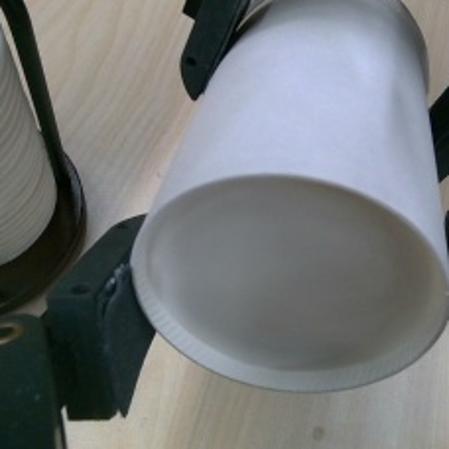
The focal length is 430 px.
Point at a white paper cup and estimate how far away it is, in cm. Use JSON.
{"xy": [288, 256], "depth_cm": 7.1}
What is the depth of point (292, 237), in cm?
6.8
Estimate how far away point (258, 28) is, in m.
0.095
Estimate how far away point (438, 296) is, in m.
0.069
